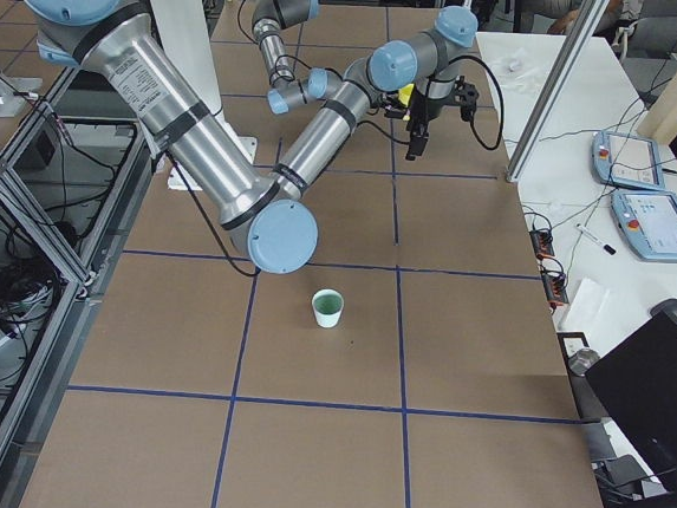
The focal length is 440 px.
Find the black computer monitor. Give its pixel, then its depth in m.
(645, 386), 0.829 m
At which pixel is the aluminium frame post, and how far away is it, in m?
(587, 23), 1.017 m
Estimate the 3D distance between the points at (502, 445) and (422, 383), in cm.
21.3
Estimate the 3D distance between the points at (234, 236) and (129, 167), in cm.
217.3
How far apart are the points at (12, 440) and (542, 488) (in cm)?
187.9
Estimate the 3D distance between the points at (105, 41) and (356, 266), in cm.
83.4
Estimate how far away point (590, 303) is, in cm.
128.0
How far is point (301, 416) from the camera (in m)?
1.00
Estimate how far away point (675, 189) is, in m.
1.58
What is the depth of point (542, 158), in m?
1.67
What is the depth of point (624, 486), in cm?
99.2
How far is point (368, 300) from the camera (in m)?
1.18
